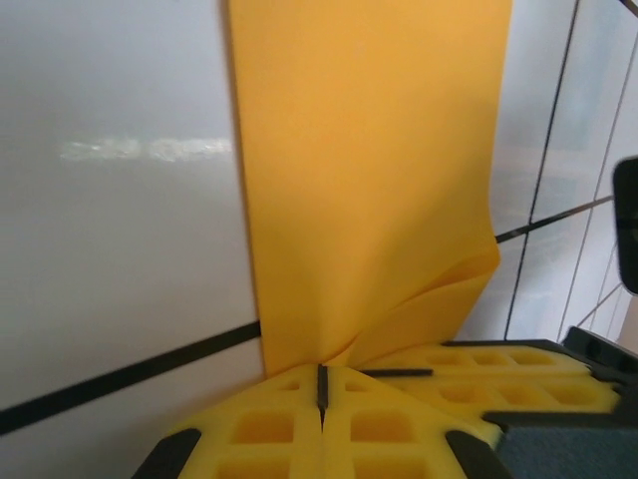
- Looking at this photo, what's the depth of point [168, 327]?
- 0.067 m
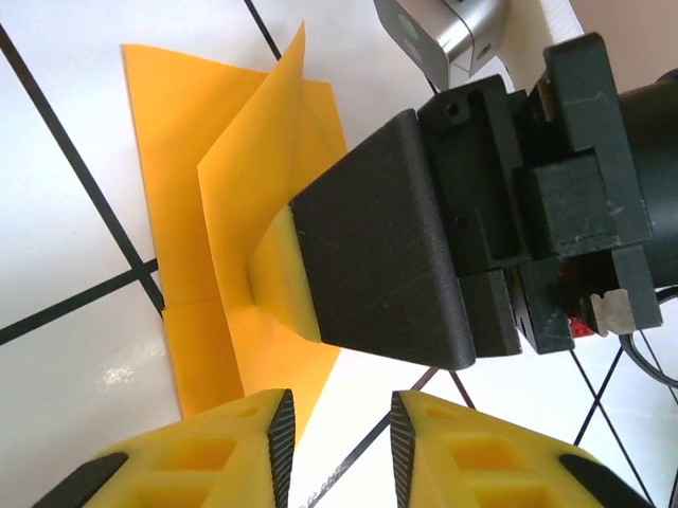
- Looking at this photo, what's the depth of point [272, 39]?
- 0.194 m
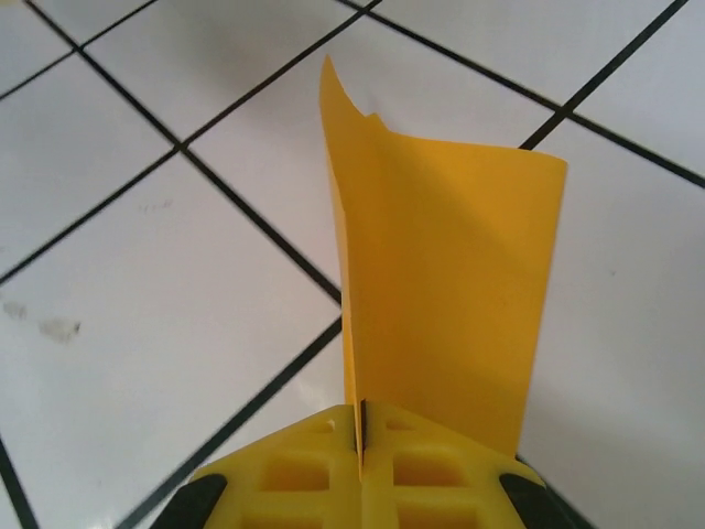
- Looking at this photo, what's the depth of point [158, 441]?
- 0.118 m
